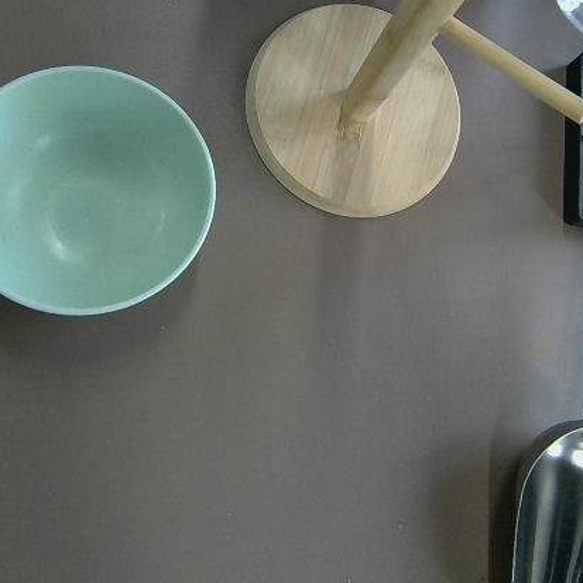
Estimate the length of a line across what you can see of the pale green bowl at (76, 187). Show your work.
Real size ~ 13.3 cm
Edge pixels: (79, 67), (79, 315)
Apparent size = 315 - 67 = 248 px
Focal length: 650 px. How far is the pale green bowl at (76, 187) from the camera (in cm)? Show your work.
Distance = focal length * real size / apparent size = 650 * 13.3 / 248 = 34.9 cm
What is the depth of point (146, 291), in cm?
33.8
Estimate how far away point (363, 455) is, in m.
0.41
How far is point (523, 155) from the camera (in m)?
0.48
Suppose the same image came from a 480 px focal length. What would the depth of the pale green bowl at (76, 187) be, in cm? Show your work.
Distance = focal length * real size / apparent size = 480 * 13.3 / 248 = 25.7 cm
